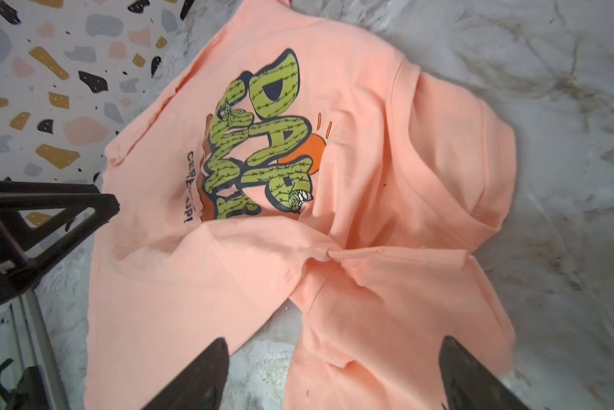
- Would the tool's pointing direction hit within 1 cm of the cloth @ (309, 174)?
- No.
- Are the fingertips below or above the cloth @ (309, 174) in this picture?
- Below.
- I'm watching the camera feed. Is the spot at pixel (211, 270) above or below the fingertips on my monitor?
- Above.
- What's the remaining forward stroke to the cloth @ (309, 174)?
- 0.16 m.
